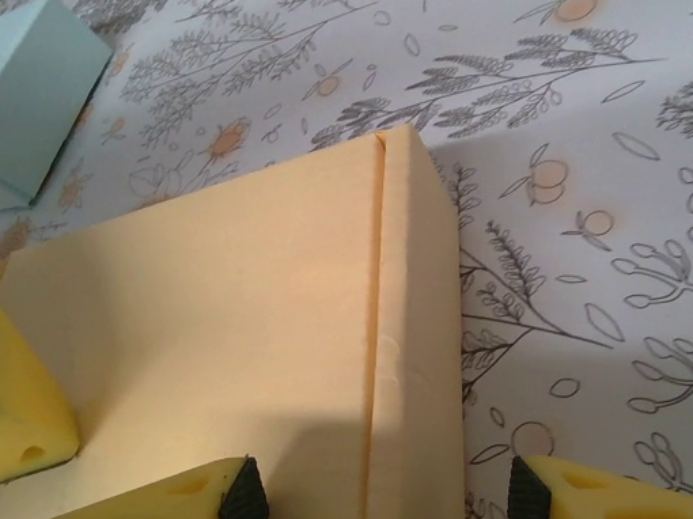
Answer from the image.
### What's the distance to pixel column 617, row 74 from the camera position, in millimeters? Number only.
142

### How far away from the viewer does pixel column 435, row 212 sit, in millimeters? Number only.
125

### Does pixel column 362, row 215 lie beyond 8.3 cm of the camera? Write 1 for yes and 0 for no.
1

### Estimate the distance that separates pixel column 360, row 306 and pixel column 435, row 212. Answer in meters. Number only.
0.036

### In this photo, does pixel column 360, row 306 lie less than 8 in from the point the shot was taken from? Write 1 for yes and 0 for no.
1

